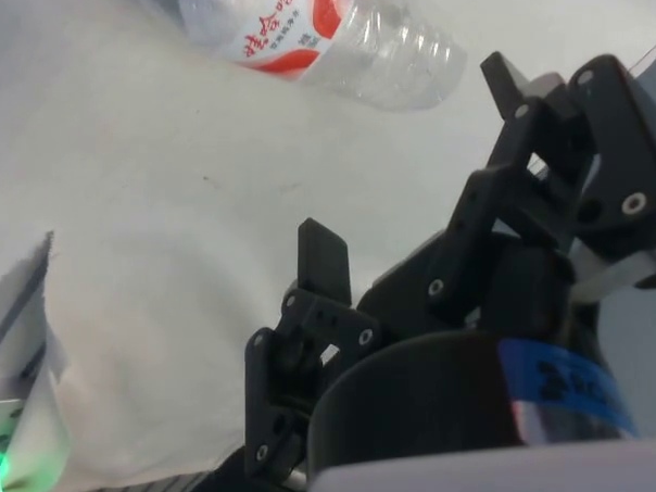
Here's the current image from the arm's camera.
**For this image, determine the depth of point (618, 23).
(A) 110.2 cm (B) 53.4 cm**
(B) 53.4 cm

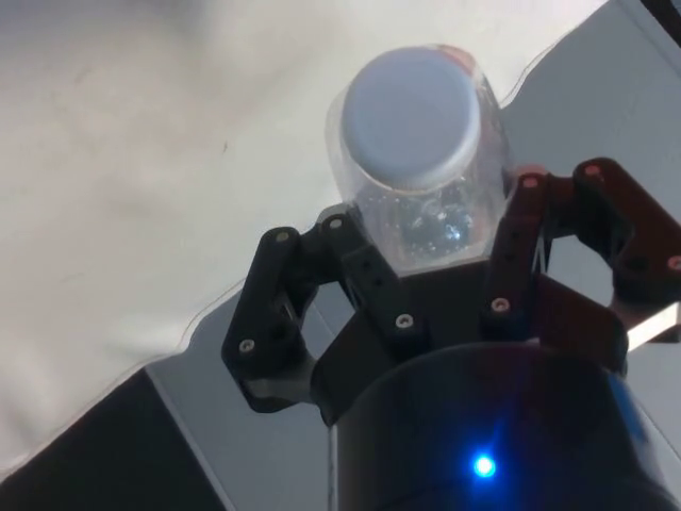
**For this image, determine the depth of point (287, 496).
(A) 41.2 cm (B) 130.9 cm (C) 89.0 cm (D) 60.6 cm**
(B) 130.9 cm

